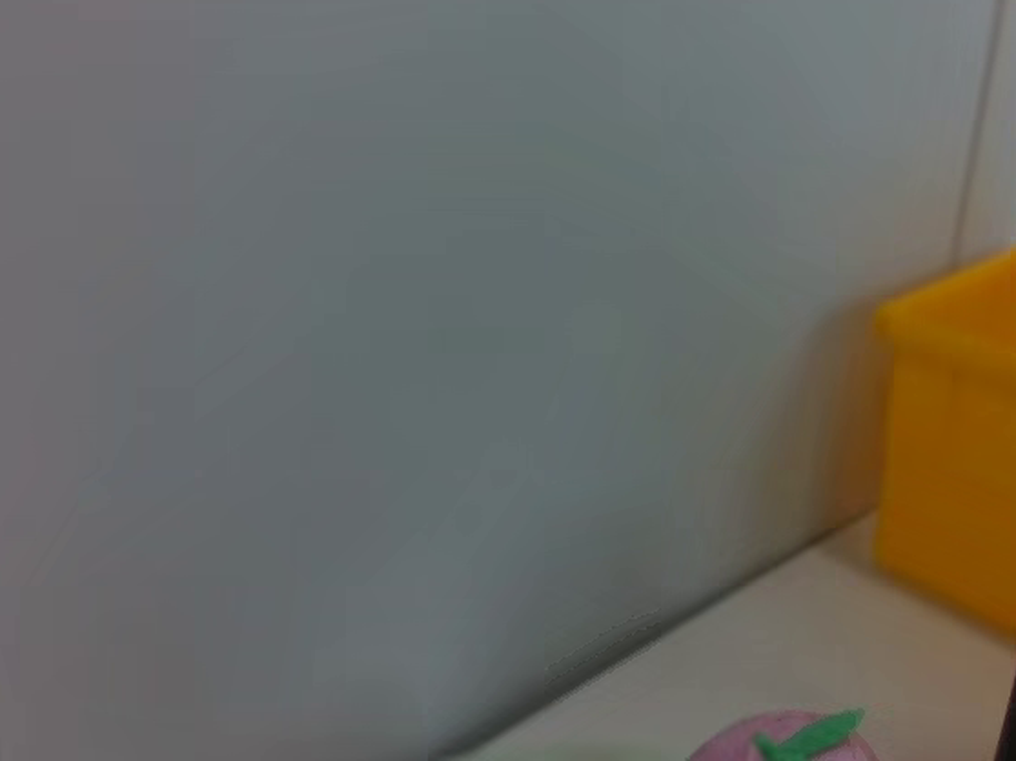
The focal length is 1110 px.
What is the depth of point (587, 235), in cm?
33.6
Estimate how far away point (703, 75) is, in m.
0.342
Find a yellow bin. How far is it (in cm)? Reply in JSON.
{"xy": [1009, 425], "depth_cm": 39.3}
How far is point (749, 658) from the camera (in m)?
0.418
